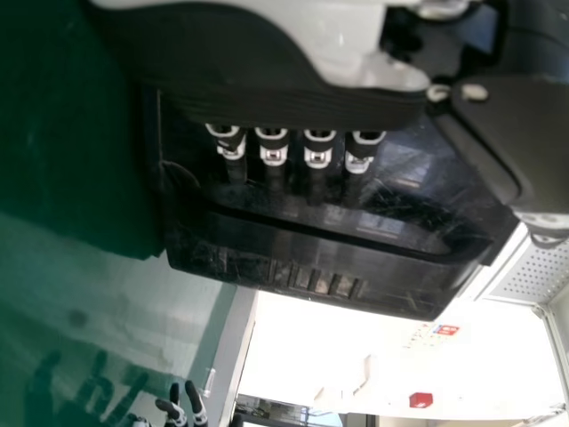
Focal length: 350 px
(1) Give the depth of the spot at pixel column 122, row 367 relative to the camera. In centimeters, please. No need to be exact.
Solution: 23 cm
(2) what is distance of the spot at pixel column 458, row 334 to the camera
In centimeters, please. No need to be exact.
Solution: 87 cm
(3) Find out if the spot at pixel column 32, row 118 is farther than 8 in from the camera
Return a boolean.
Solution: false
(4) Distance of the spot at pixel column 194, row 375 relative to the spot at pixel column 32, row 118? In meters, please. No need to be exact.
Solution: 0.50 m
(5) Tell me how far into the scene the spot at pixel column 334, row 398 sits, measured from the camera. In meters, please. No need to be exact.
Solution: 1.05 m
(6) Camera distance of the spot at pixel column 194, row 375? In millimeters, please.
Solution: 506 mm
